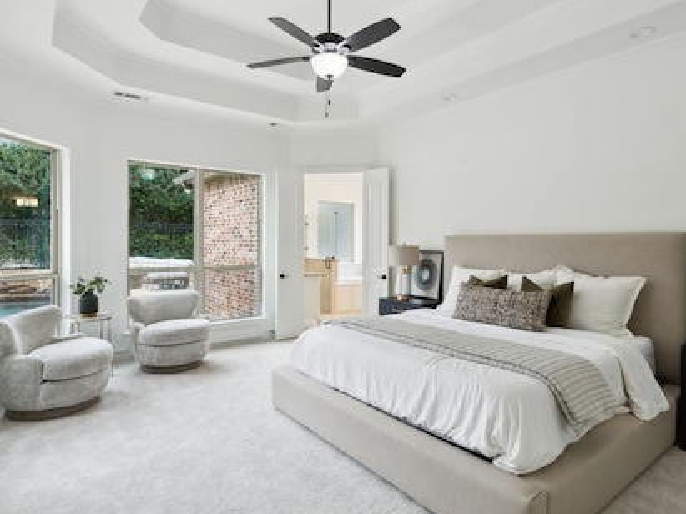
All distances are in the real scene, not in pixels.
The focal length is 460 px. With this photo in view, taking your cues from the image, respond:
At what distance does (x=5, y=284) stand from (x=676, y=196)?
18.4 ft

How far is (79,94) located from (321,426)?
398 cm

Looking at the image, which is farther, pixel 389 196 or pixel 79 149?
pixel 389 196

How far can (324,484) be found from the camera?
2541mm

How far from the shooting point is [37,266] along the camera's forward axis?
14.7 ft

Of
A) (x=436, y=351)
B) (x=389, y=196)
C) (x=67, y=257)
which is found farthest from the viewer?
(x=389, y=196)

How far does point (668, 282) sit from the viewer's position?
3.24 meters

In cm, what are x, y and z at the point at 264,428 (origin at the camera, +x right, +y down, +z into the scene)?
(-55, 121, 327)

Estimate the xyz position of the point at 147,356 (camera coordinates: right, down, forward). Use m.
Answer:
(-1.87, 0.95, 4.43)

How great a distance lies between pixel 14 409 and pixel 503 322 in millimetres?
3617

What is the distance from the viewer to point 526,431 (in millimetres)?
1977

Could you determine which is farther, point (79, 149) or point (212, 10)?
point (79, 149)

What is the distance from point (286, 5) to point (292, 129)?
231 centimetres

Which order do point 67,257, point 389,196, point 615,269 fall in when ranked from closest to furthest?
point 615,269, point 67,257, point 389,196

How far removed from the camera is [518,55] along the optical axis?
12.1ft

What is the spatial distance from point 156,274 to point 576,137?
4624 mm

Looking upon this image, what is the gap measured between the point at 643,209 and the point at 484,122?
68.1 inches

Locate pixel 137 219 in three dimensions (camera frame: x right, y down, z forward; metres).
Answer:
(-2.34, -0.43, 5.25)

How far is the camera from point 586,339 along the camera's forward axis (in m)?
2.98

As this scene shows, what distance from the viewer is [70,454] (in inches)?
113

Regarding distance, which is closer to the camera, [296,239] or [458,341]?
[458,341]

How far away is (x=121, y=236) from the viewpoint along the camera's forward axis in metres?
4.98

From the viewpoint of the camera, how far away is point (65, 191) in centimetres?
457
